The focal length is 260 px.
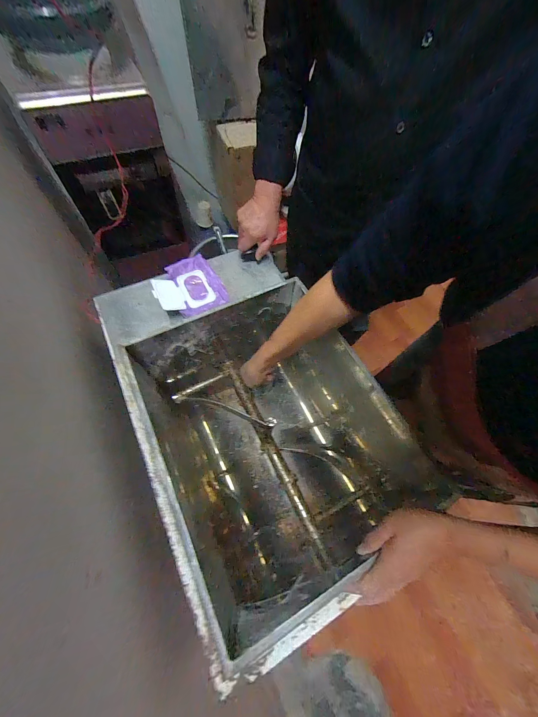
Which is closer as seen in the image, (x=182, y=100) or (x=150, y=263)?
(x=182, y=100)

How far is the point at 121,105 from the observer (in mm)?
640

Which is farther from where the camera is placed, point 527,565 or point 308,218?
point 308,218

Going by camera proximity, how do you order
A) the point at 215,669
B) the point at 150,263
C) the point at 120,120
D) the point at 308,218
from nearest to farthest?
1. the point at 215,669
2. the point at 308,218
3. the point at 120,120
4. the point at 150,263

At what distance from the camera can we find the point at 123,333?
535mm

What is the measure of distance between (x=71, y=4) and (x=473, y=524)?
1.20m

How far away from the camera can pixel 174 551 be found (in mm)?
386

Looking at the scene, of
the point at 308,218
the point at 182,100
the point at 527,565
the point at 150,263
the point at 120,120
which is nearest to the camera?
the point at 527,565

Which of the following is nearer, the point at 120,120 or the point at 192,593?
the point at 192,593

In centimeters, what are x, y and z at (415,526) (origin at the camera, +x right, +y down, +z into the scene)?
(19.0, 21.8, 33.7)

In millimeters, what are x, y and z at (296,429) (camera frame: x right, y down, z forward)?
(82, 215, 789)

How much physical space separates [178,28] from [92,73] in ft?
0.76

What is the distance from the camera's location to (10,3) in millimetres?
506

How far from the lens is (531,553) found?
0.28 m

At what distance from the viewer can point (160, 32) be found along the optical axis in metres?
0.64

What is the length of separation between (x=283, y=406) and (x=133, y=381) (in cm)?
48.3

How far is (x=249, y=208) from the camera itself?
22.99 inches

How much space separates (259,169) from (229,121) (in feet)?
1.37

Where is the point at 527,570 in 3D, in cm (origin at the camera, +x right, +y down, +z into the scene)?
(28.1, 23.0, 28.2)

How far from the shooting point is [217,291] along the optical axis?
22.54 inches

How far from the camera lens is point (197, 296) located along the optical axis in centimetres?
56.7

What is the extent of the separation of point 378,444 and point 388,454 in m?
0.03

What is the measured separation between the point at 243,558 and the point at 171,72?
1.33 metres
